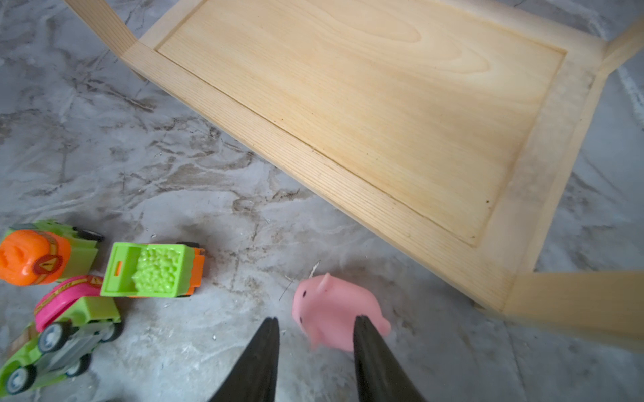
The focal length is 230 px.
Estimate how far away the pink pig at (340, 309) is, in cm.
11.2
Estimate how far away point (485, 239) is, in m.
0.114
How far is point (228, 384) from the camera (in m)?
0.061
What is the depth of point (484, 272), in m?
0.109
